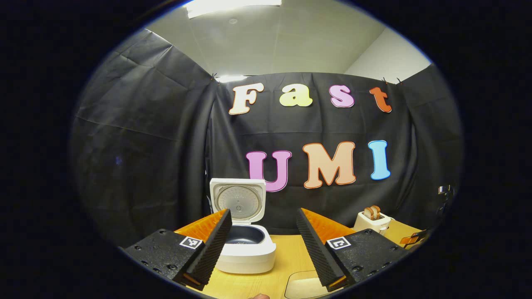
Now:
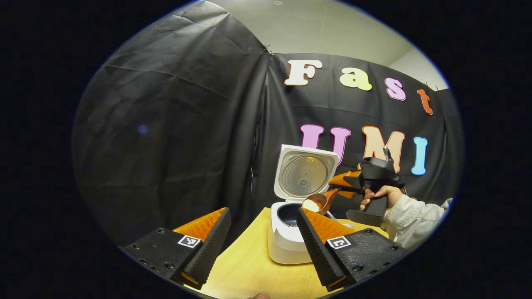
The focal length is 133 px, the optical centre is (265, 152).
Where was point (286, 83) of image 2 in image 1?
[230, 113]
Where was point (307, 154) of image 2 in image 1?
[233, 184]
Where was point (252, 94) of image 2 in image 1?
[197, 129]
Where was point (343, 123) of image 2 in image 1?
[284, 145]
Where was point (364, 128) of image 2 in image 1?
[304, 147]
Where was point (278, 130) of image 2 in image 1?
[224, 161]
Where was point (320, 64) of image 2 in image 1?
[261, 87]
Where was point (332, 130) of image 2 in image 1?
[274, 154]
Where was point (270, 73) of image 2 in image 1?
[217, 103]
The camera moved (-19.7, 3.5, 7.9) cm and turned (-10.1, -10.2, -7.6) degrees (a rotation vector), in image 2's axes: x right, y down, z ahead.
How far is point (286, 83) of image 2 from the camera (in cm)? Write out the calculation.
Match in image 1: (230, 113)
Lens distortion: too large to triangulate
Estimated depth ≈ 86.2 cm
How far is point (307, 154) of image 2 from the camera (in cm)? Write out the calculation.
Match in image 1: (233, 184)
Lens distortion: too large to triangulate
Estimated depth ≈ 46.1 cm
